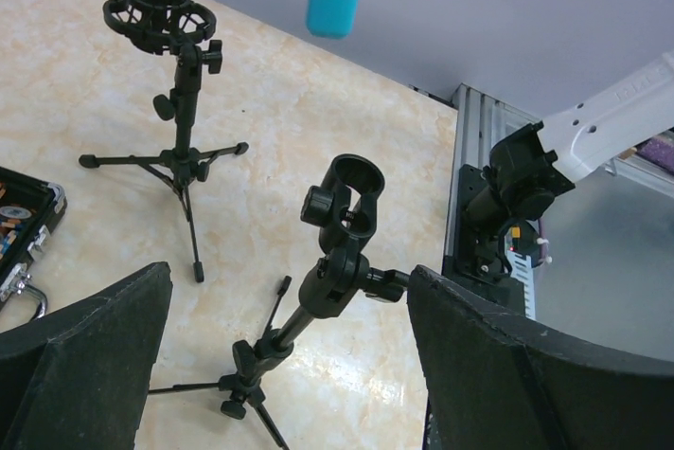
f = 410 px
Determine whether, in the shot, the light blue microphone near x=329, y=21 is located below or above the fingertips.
above
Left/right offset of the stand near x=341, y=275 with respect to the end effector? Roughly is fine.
right by 2 centimetres
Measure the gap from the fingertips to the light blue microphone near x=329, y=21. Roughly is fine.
~10 centimetres
